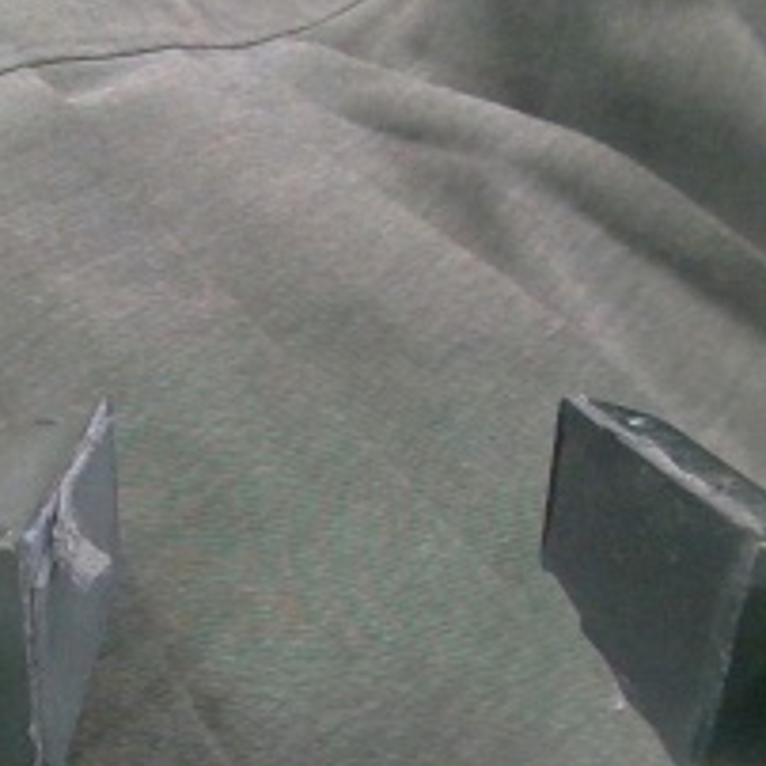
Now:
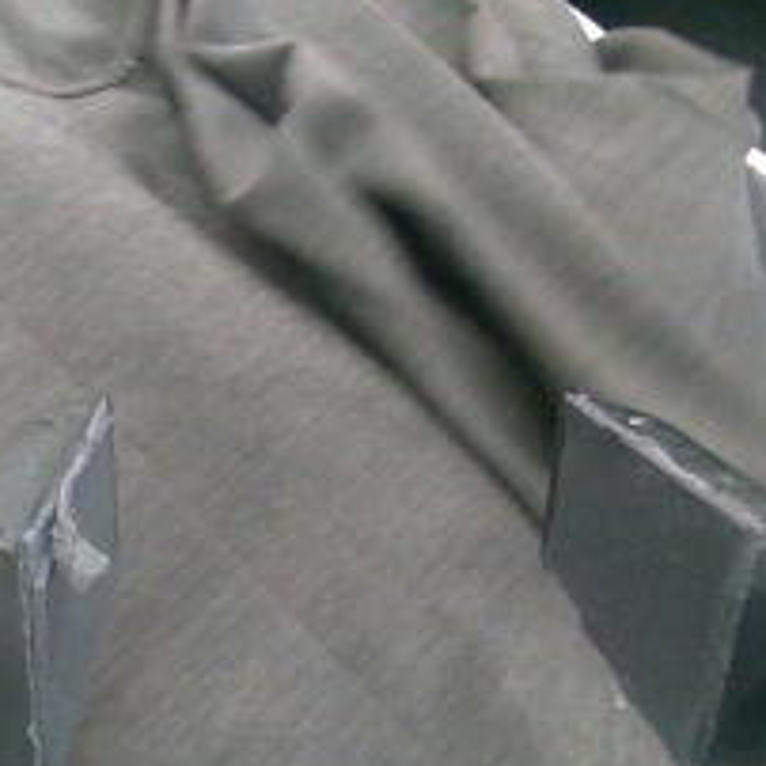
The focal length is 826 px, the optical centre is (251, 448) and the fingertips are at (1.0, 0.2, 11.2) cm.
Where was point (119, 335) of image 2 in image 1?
[309, 301]
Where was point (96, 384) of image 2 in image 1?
[289, 345]
